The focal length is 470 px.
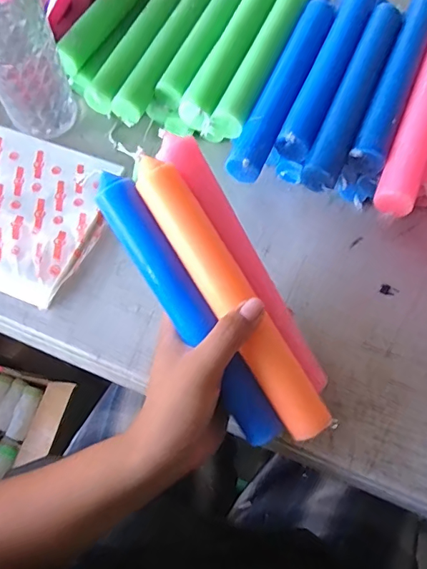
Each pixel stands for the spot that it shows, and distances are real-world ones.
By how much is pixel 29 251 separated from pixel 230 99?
214mm

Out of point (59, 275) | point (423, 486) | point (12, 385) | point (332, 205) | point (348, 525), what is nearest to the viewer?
point (423, 486)

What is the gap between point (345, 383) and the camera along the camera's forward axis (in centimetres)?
36.4

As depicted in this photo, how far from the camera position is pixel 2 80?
0.41 m

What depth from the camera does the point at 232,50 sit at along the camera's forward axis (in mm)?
415

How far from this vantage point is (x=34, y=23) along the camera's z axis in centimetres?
37.8

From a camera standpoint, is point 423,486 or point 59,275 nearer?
point 423,486

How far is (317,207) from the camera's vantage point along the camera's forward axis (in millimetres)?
429

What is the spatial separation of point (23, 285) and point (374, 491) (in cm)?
31.8

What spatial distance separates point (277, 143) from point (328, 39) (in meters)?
0.12

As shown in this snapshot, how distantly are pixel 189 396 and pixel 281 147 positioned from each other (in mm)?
216

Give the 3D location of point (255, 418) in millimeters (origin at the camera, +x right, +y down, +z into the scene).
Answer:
(28, 88, 305)

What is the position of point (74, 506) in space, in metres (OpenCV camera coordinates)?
(-0.089, 0.142, 0.296)

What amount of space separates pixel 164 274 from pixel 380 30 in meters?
0.31

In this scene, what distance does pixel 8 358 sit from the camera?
80.6 cm

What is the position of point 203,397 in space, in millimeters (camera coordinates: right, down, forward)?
(-6, 68, 278)

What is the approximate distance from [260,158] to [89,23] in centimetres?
25.0

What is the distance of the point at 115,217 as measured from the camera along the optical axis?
0.30 metres

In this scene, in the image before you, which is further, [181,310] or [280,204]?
[280,204]

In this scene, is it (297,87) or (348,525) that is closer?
(297,87)

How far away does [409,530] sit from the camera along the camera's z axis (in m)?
0.50

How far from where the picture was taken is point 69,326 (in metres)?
0.39

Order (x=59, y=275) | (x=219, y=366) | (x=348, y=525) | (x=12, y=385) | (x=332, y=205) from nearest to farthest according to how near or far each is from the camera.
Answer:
1. (x=219, y=366)
2. (x=59, y=275)
3. (x=332, y=205)
4. (x=348, y=525)
5. (x=12, y=385)
